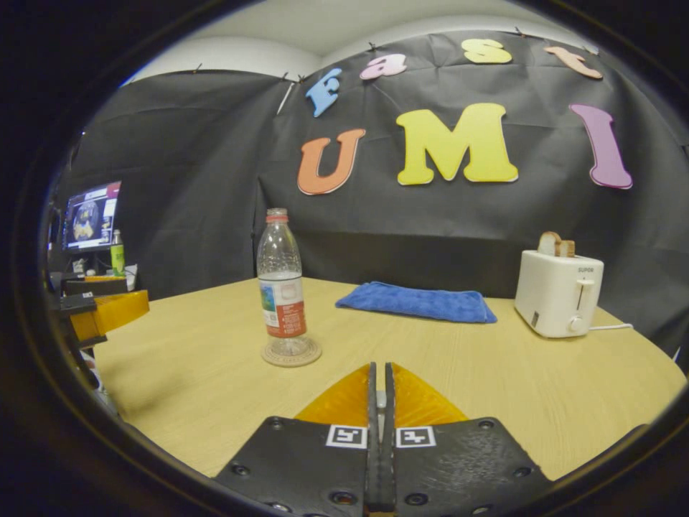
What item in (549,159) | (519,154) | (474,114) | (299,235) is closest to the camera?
(549,159)

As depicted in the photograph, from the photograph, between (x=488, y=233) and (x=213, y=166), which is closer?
(x=488, y=233)

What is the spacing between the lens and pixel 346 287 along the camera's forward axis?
2.357ft

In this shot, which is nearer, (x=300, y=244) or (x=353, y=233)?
(x=353, y=233)

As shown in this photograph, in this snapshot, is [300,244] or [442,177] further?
[300,244]

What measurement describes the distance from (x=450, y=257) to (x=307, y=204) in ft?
1.904

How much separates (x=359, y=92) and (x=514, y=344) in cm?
113.3

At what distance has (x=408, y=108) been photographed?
0.617 metres

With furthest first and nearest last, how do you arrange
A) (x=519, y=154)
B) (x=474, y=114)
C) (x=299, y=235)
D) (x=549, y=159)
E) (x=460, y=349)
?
(x=299, y=235)
(x=474, y=114)
(x=519, y=154)
(x=549, y=159)
(x=460, y=349)

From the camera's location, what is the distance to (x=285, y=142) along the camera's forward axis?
3.298 feet

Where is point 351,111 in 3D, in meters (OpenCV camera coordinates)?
(-0.005, -0.706, 0.781)

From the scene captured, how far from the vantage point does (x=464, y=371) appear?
0.236 meters

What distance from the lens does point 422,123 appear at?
588 millimetres

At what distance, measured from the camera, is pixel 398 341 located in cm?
34.8

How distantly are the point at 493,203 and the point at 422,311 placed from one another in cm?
36.9

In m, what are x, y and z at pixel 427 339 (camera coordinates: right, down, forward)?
(0.137, 0.158, 0.348)

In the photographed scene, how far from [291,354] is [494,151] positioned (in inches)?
27.71

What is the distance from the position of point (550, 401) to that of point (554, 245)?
0.347 metres

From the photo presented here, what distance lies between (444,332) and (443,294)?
18.8 centimetres

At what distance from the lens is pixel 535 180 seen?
38.9cm

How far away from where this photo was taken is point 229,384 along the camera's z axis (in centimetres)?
21.7

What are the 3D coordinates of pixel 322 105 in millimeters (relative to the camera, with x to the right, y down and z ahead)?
(-153, -862, 892)

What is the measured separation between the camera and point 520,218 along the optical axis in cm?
43.5
